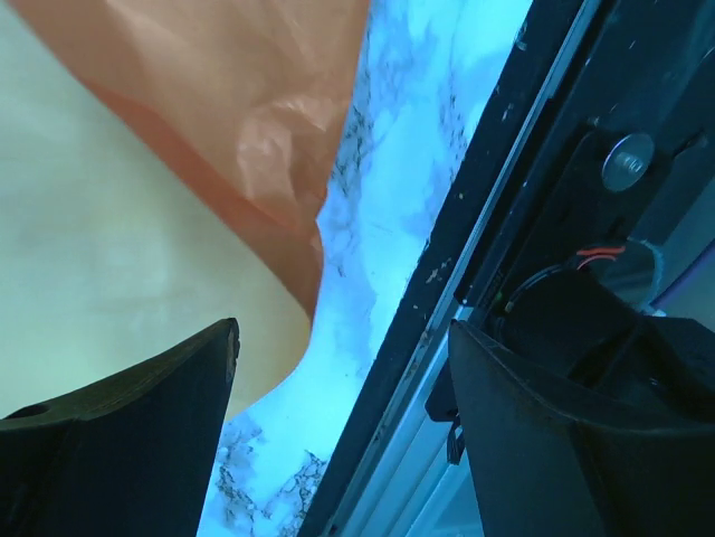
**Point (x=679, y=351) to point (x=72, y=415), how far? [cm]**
19.2

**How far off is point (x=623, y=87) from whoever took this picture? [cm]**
20.5

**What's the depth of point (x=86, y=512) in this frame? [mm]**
70

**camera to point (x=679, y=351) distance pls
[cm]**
16.4

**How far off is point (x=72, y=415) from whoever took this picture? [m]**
0.070

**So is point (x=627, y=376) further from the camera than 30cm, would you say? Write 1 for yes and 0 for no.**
0

